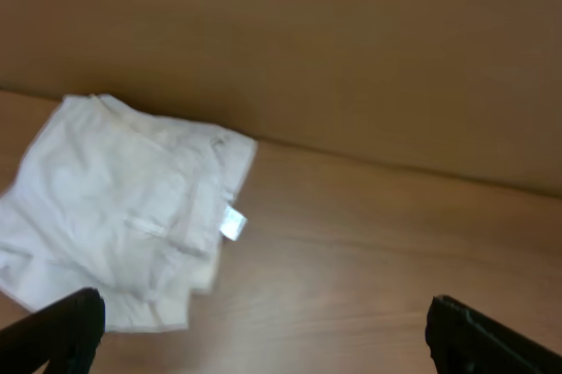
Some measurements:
**Question:** How far off are the gripper fingertips from the cloth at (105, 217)? I need it in m.
**Answer:** 0.361 metres

**Question:** The tag at (235, 219) is on the left or the right of the end effector?
**Answer:** left

**Question:** With 0.8 metres more along my pointing direction, would I still be short of the tag at (235, 219)?
**Answer:** no

